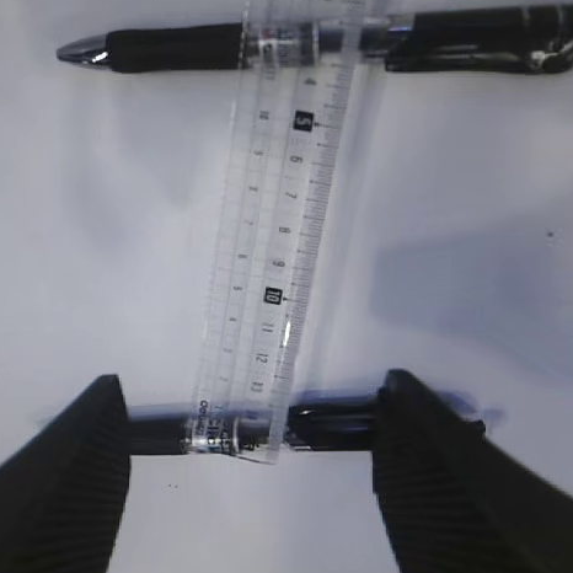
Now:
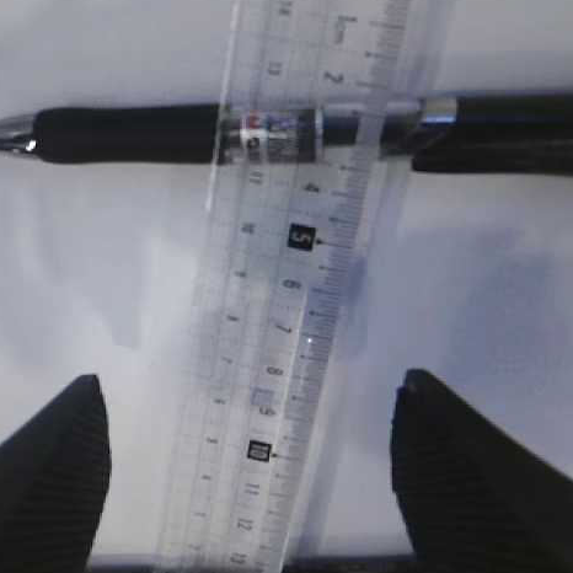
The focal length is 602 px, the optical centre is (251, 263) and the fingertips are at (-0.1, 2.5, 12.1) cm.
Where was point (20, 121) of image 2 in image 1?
[95, 40]
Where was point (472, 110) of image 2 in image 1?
[425, 21]
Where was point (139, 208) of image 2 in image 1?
[182, 108]
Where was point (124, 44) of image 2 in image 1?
out of view
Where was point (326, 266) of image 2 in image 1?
[322, 143]
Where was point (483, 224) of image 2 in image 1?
[440, 113]
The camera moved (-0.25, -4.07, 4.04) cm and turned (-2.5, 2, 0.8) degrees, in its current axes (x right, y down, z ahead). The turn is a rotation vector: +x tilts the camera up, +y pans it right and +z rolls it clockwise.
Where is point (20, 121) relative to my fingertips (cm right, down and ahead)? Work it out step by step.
In image 1: (95, 40)
Lens distortion: small
With the camera's turn undone = (95, 40) rotated by (2.5, -2, -0.8) degrees = (66, 10)
Disparity in y = 10 - 121 = -111 px
Pixels from centre = 10 - 263 = -253 px
Depth = (focal length * move down - pixels from centre * move ahead) / disparity = (602 * (-4.07) - (-253) * 4.04) / (-111) = (-2450.14 - (-1022.12)) / (-111) = -1428.02 / (-111) = 12.9 cm
Right of the camera = (x - centre x) * depth / focal length = (20 - 251) * 12.9 / 602 = -5.0 cm
Down from the camera = (y - centre y) * depth / focal length = (121 - 263) * 12.9 / 602 = -3.0 cm
From the fingertips = (right, down, depth) - fingertips = (-5.0, -3.0, 12.9) - (-0.1, 2.5, 12.1) = (-4.9, -5.5, 0.8) cm
Between the fingers? no
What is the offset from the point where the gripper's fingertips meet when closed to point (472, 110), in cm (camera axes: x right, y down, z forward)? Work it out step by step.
In image 1: (425, 21)
Lens distortion: small
With the camera's turn undone = (425, 21) rotated by (2.5, -2, -0.8) degrees = (402, -10)
Disparity in y = -10 - 110 = -120 px
Pixels from centre = -10 - 263 = -273 px
Depth = (focal length * move down - pixels from centre * move ahead) / disparity = (602 * (-4.07) - (-273) * 4.04) / (-120) = (-2450.14 - (-1102.92)) / (-120) = -1347.22 / (-120) = 11.2 cm
Right of the camera = (x - centre x) * depth / focal length = (472 - 251) * 11.2 / 602 = 4.1 cm
Down from the camera = (y - centre y) * depth / focal length = (110 - 263) * 11.2 / 602 = -2.8 cm
From the fingertips = (right, down, depth) - fingertips = (4.1, -2.8, 11.2) - (-0.1, 2.5, 12.1) = (4.2, -5.3, -0.9) cm
Between the fingers? no
